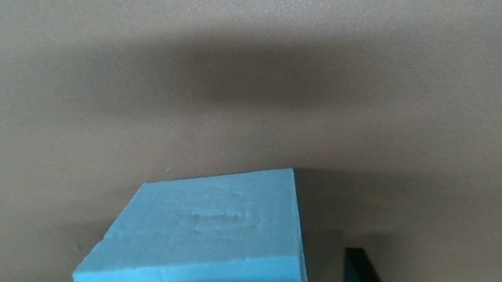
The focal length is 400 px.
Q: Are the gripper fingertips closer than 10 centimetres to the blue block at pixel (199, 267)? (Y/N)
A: Y
